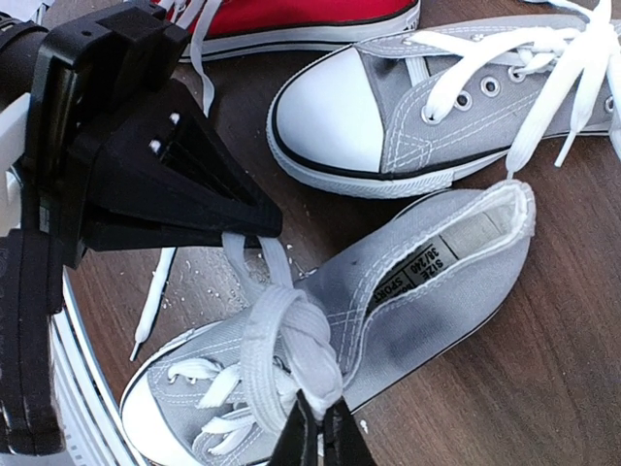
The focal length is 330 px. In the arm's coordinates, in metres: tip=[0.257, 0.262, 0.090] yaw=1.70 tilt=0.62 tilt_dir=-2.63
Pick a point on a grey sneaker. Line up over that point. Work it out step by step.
Grey sneaker: pixel (398, 116)
Spot straight below the gripper: (320, 407)
Offset right in the image: about 0.027 m
Offset up in the image: about 0.107 m
Image right, in the arm's axes = (cos(yaw), sin(yaw)) = (cos(1.70), sin(1.70)) = (-0.129, 0.992)
Image up, in the arm's axes = (-sin(yaw), cos(yaw)) = (-0.992, -0.129)
Move = offset right * image right + offset up * image up = 0.027 * (-0.129, 0.992) + 0.107 * (-0.992, -0.129) = (-0.110, 0.013) m
Goal = tip + move = (0.257, 0.262) + (-0.110, 0.013) = (0.147, 0.275) m
Distance to move = sqrt((-0.110)^2 + 0.013^2) = 0.111 m
Lined up already (within 0.02 m)? 0.111 >= 0.02, so no
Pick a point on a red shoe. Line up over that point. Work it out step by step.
Red shoe: pixel (238, 26)
Spot straight below the gripper: (320, 407)
Offset right in the image: about -0.061 m
Offset up in the image: about 0.197 m
Image right, in the arm's axes = (cos(yaw), sin(yaw)) = (cos(1.70), sin(1.70)) = (-0.129, 0.992)
Image up, in the arm's axes = (-sin(yaw), cos(yaw)) = (-0.992, -0.129)
Move = offset right * image right + offset up * image up = -0.061 * (-0.129, 0.992) + 0.197 * (-0.992, -0.129) = (-0.188, -0.086) m
Goal = tip + move = (0.257, 0.262) + (-0.188, -0.086) = (0.069, 0.176) m
Distance to move = sqrt((-0.188)^2 + (-0.086)^2) = 0.207 m
Lined up already (within 0.02 m)? 0.207 >= 0.02, so no
